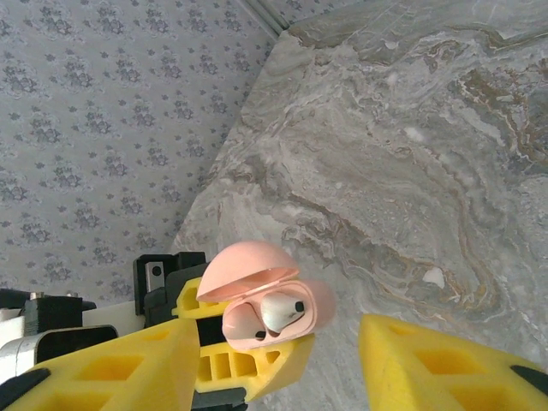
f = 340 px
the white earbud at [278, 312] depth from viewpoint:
12.0 cm.
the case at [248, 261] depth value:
12.2 cm.
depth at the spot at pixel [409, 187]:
38.4 cm.
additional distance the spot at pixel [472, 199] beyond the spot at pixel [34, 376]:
26.9 cm.
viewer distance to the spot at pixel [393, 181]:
40.2 cm.
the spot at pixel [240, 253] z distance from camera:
12.5 cm.
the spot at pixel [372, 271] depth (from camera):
37.4 cm.
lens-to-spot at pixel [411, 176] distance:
38.9 cm.
